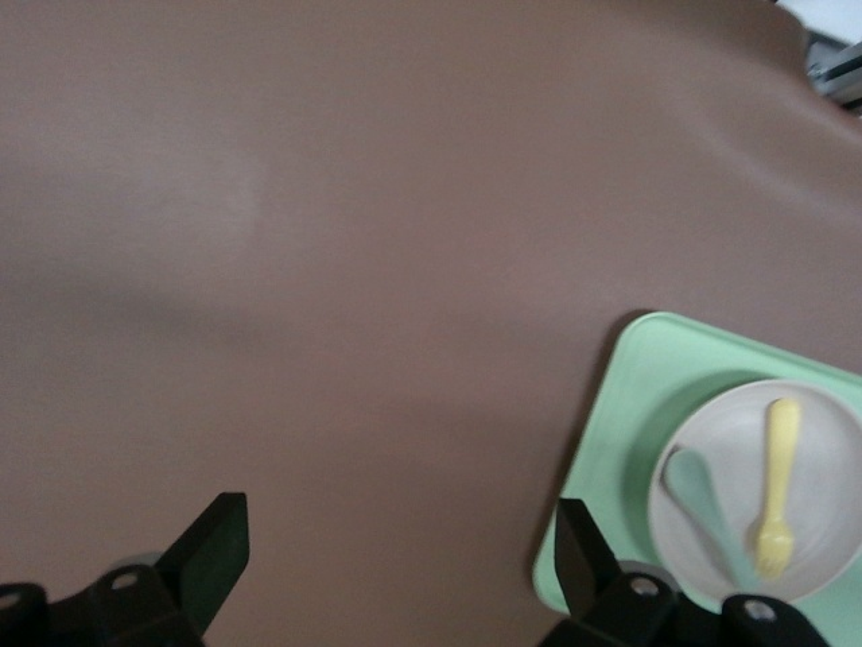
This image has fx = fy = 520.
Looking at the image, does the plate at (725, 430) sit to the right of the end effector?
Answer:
yes
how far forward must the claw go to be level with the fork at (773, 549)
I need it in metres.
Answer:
0.248
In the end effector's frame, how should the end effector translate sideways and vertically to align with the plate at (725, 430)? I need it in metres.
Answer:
right by 0.248; down by 0.044
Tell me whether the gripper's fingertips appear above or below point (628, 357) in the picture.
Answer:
below
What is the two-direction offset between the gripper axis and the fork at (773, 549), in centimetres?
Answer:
right by 28.7; down by 14.0
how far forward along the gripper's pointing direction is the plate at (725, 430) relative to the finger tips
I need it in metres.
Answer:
0.259
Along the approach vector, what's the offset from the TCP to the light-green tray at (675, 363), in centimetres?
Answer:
26.1
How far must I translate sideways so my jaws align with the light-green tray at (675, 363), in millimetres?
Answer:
right by 205
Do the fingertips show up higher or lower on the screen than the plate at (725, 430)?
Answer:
lower
